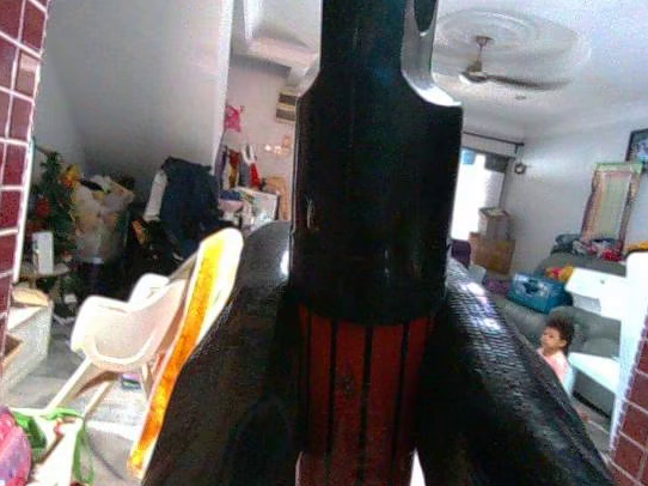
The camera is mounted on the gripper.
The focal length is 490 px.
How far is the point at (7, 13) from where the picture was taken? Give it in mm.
Approximately 478 millimeters.
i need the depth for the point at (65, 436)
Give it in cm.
About 101.7 centimeters from the camera.
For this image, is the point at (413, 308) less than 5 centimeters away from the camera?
No
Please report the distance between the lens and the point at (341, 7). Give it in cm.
Depth: 6.0 centimeters.
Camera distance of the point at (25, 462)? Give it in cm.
It's roughly 86.4 centimeters from the lens.
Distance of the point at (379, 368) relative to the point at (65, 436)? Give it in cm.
My estimate is 117.1 centimeters.
